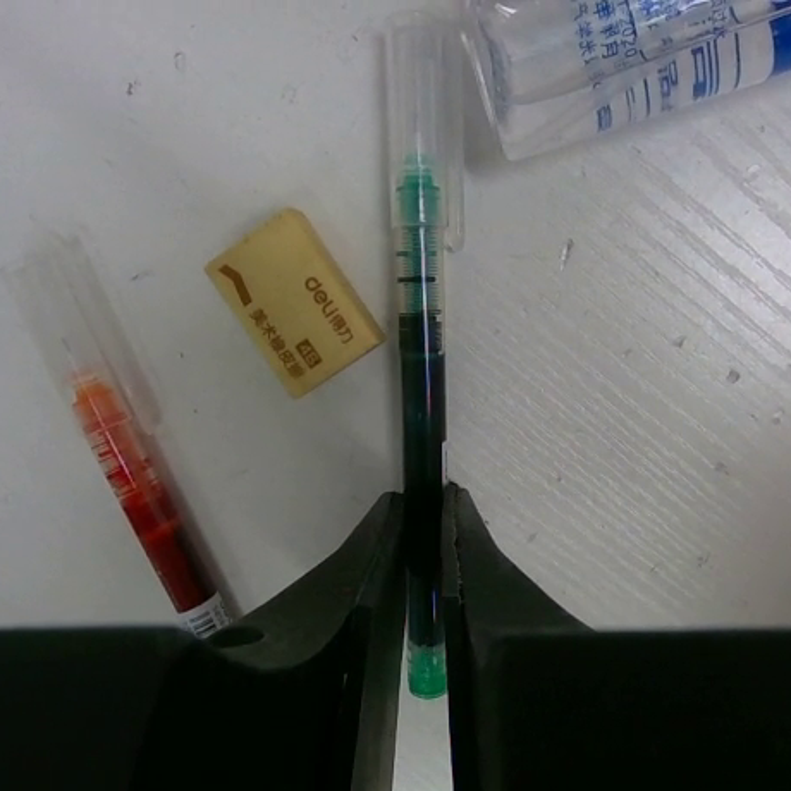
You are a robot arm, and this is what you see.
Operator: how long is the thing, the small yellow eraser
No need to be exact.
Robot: Roughly 31 mm.
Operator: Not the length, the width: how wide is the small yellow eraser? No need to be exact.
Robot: Roughly 22 mm.
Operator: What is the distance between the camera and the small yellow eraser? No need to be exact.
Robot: Roughly 132 mm.
